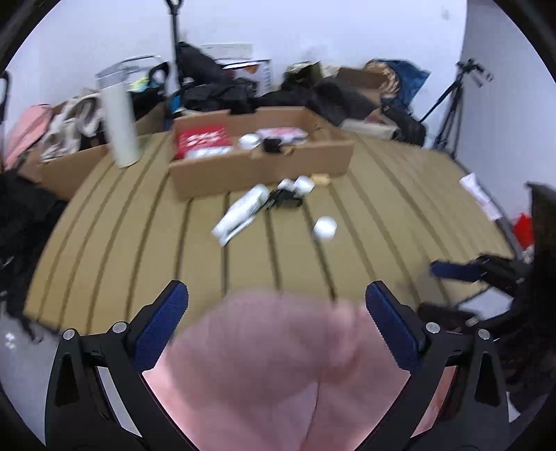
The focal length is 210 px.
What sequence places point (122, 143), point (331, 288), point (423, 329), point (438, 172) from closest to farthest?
point (423, 329)
point (331, 288)
point (122, 143)
point (438, 172)

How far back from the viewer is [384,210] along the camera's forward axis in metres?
0.334

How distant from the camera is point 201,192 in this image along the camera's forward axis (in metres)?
0.308

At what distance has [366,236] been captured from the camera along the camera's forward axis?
0.946ft

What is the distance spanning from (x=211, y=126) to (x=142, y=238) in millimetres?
289

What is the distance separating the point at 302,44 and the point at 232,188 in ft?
2.964

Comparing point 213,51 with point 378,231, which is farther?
point 213,51

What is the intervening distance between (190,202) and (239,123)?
0.244 meters

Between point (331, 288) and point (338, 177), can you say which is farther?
point (338, 177)

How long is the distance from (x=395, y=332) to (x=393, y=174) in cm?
44.6

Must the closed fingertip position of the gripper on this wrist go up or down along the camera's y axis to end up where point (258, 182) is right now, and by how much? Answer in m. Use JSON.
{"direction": "up", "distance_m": 0.095}

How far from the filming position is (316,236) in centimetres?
28.0

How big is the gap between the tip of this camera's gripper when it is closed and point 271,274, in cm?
11.0

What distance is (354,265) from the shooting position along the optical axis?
9.90 inches

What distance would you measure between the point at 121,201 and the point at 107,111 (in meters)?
0.184

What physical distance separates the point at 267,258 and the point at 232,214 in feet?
0.230

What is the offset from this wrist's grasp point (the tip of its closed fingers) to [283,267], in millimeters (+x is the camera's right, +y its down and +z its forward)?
(8, 20, 114)

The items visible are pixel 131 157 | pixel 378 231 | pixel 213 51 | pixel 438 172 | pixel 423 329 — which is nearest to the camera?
pixel 423 329

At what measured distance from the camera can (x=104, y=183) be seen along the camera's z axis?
0.327 meters

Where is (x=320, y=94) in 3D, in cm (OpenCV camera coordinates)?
(13.0, -36.7, 54.0)

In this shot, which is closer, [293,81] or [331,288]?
[331,288]

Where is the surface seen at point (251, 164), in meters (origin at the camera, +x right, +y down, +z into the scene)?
(-0.036, -0.082, 0.305)

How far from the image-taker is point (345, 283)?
23.3cm

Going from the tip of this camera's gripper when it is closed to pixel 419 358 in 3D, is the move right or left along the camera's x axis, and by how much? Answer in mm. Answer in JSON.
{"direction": "right", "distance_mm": 50}

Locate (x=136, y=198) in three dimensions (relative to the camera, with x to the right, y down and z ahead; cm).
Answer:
(-23.3, -3.7, 30.3)

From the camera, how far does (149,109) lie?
602 millimetres

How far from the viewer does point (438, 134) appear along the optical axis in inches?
41.25
